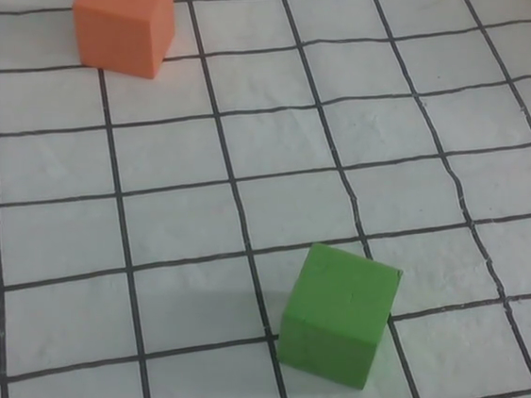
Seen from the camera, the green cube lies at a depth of 0.292m.
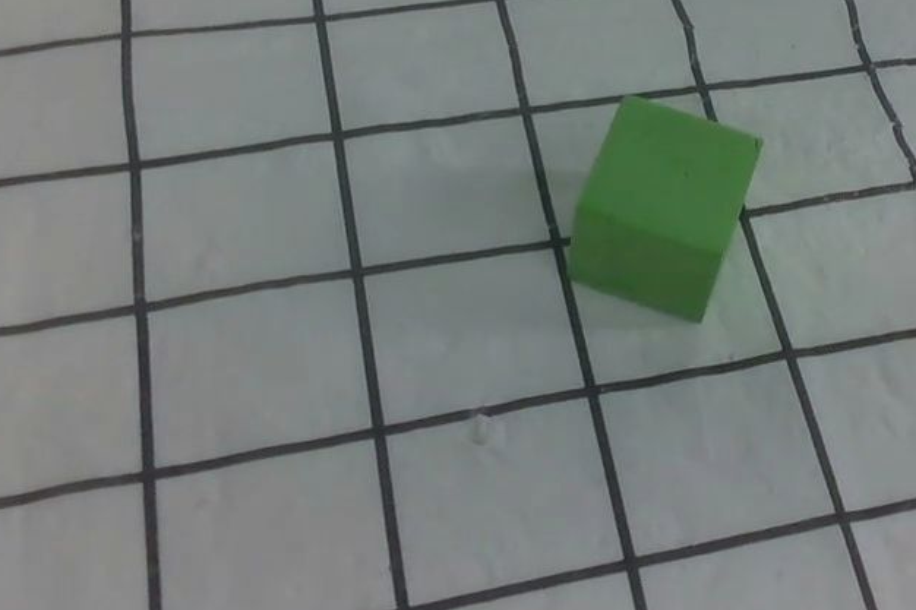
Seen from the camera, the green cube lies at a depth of 0.294m.
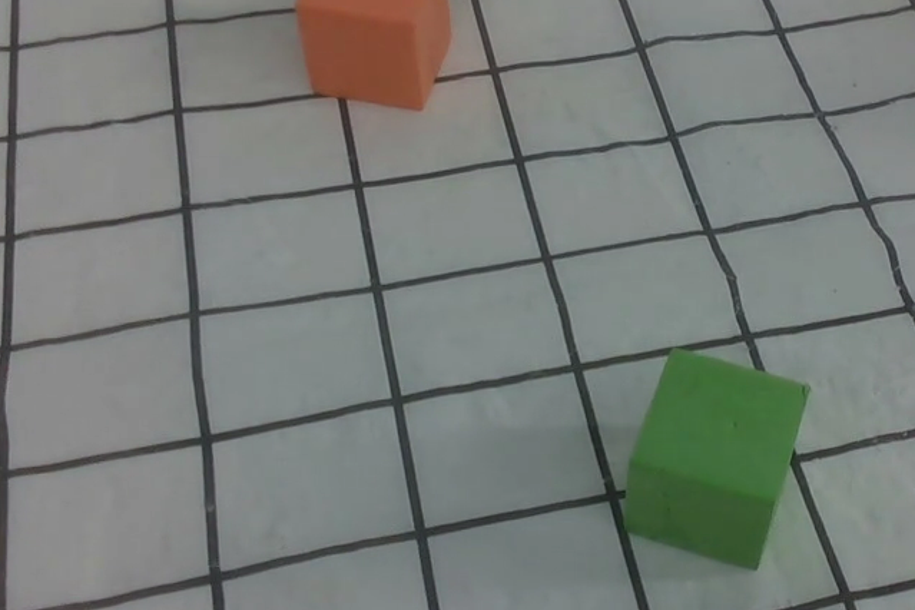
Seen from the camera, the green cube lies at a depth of 0.289m.
